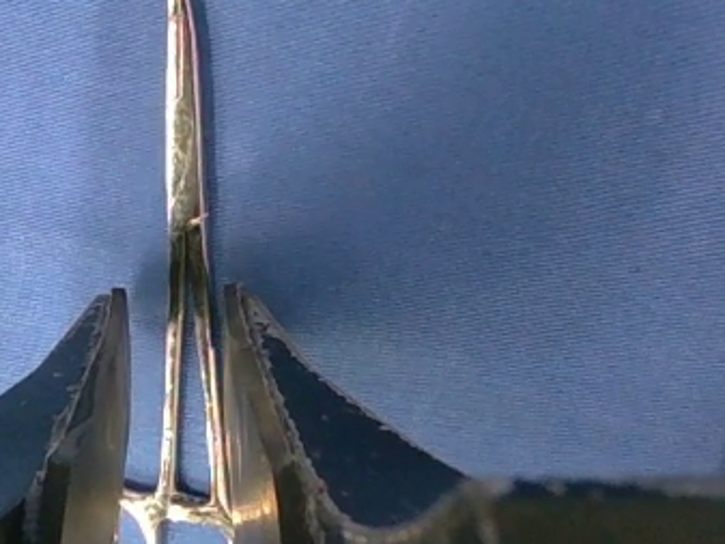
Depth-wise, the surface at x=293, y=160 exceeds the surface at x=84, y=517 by 5.2 centimetres.
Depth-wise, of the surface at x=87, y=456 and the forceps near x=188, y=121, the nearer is the surface at x=87, y=456.
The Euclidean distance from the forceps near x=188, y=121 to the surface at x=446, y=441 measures 6.5 centimetres.
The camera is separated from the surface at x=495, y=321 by 14.5 centimetres.
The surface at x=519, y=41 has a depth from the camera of 12.7 centimetres.
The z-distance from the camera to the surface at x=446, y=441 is 15.6 centimetres.
